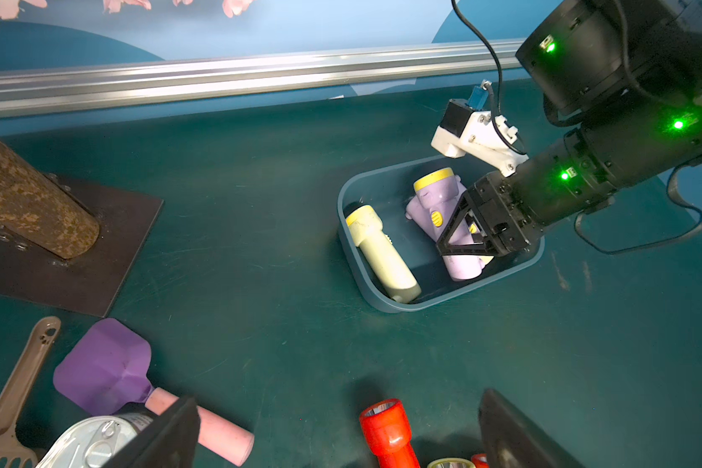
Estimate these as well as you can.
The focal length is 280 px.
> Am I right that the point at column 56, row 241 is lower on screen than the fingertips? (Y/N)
N.
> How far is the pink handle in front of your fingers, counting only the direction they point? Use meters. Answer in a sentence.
Along the gripper's pointing direction, the pink handle lies ahead of the fingertips by 0.083 meters.
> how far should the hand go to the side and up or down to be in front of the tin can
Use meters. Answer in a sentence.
To aim the arm at the tin can, jog it 0.178 meters to the left and 0.137 meters down.
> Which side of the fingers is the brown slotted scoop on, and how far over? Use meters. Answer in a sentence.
The side-to-side move that centers the gripper on the brown slotted scoop is 0.286 meters to the left.
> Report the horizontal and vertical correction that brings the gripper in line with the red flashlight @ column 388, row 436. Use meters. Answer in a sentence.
Aligning the claw with the red flashlight @ column 388, row 436 in the gripper's frame takes 0.046 meters to the right and 0.180 meters down.
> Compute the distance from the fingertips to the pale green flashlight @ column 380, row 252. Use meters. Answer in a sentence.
The gap between the jaw tips and the pale green flashlight @ column 380, row 252 is about 0.237 meters.
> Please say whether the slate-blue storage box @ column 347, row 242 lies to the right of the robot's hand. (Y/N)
Y.
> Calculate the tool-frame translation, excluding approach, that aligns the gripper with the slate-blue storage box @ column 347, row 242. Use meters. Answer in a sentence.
The alignment correction needed for the slate-blue storage box @ column 347, row 242 in the tool frame is 0.011 meters to the right and 0.059 meters down.
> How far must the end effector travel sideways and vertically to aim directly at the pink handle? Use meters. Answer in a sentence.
To face the pink handle head-on, the hand should translate 0.100 meters to the left and 0.174 meters down.
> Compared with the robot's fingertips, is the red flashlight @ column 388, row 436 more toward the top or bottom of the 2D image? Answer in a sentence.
The red flashlight @ column 388, row 436 is nearer the bottom of the 2D image than the robot's fingertips.
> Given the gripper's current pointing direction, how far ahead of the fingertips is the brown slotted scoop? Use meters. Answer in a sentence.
Moving straight along its axis, the tool tip reaches the level of the brown slotted scoop after 0.094 meters.
